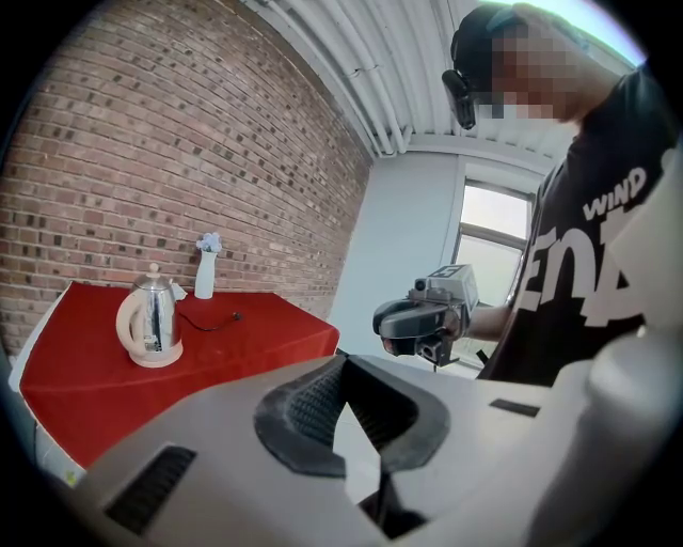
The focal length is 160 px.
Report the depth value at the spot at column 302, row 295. 148.0 centimeters, roughly.
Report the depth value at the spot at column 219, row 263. 79.1 centimeters, roughly.
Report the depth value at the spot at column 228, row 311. 65.5 centimeters, roughly.
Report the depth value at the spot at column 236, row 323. 58.8 centimeters, roughly.
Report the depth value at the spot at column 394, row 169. 177.6 centimeters, roughly.
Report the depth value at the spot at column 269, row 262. 109.0 centimeters, roughly.
